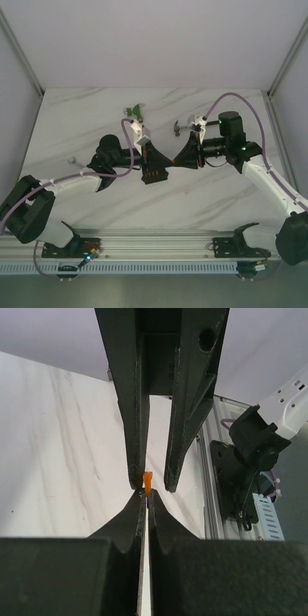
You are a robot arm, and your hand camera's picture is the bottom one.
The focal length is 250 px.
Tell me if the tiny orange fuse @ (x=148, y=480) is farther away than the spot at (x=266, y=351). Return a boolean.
false

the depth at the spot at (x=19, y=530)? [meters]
around 0.319 m

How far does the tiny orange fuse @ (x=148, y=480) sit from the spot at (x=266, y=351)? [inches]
around 24.7 in

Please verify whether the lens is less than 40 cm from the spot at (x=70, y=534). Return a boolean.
true

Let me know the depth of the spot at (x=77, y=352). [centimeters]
around 61.2 cm

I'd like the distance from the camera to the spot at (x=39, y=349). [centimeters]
around 60.9 cm

